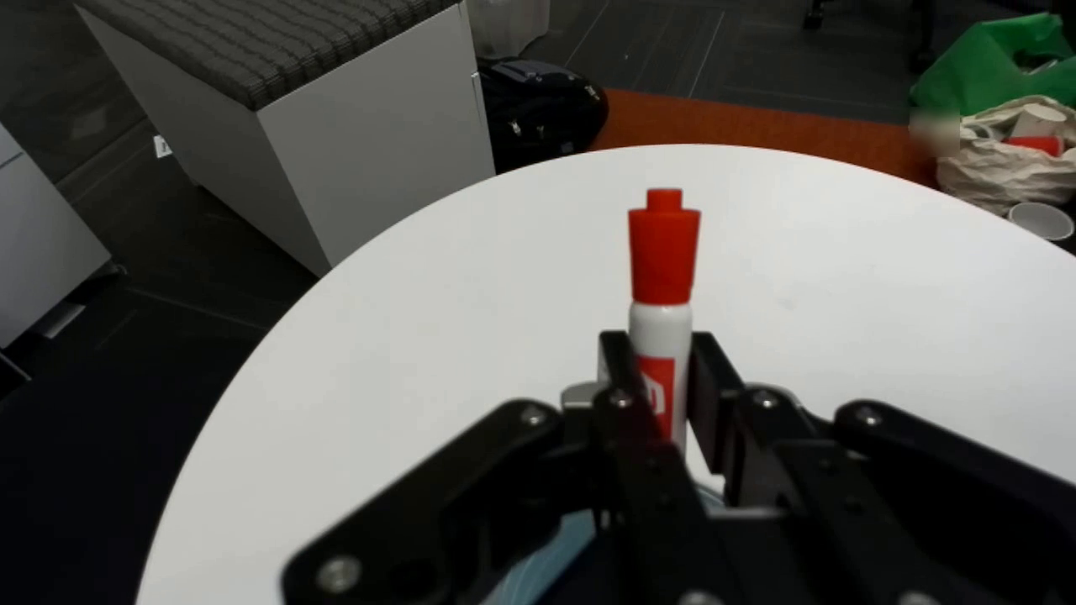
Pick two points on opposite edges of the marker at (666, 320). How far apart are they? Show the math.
Real size ≈ 1.6 cm
Edges: (629, 320), (691, 320)
Size in pixels = 691 - 629 = 62 px
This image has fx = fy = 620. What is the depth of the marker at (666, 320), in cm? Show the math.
Distance from the camera = focal length × real size / size in pixels = 620 × 1.6 / 62 = 16.0 cm
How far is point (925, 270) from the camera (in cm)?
41.0
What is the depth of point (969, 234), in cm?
42.6
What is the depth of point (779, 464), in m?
0.099
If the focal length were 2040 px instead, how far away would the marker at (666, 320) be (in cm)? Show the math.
Distance from the camera = focal length × real size / size in pixels = 2040 × 1.6 / 62 = 52.6 cm
